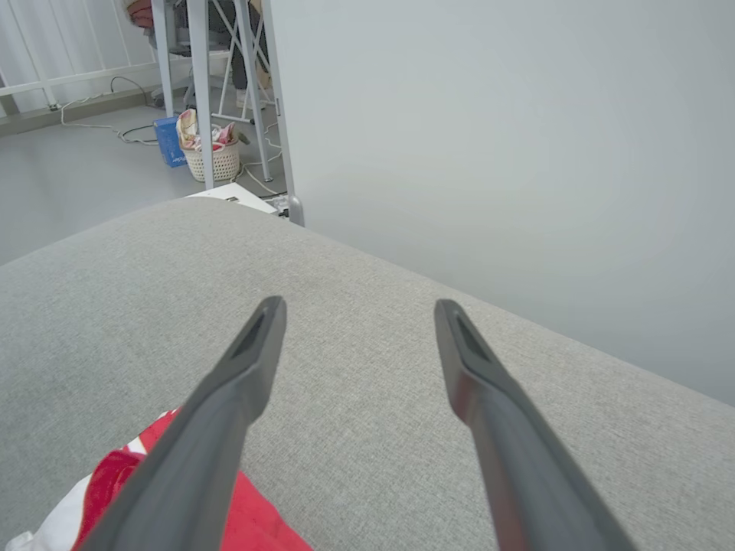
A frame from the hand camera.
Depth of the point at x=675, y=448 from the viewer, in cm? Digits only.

27.6

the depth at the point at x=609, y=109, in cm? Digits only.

41.1

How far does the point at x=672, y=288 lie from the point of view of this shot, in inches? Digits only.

17.8

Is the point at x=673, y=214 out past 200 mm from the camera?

yes

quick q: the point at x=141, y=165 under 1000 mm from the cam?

no

